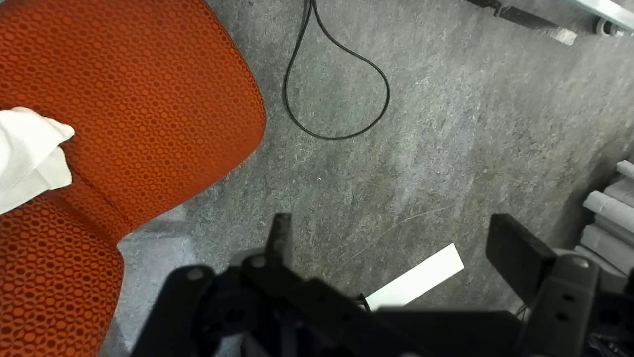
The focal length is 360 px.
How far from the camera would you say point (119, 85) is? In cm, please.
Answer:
From the look of it, point (119, 85) is 75.8 cm from the camera.
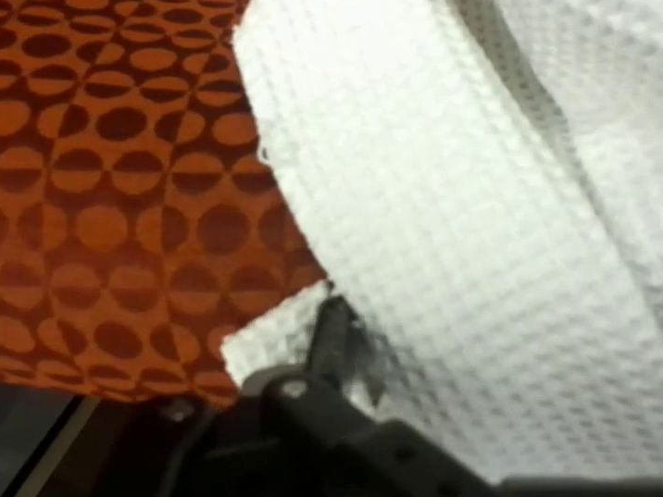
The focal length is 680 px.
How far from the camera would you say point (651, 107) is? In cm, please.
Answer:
From the look of it, point (651, 107) is 12.7 cm from the camera.
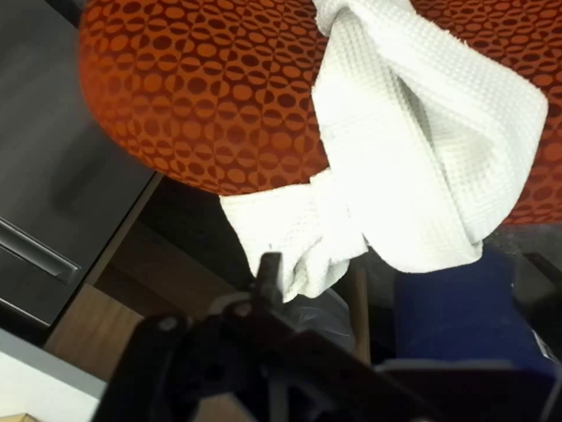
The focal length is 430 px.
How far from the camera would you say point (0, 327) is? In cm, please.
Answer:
From the look of it, point (0, 327) is 61.7 cm from the camera.
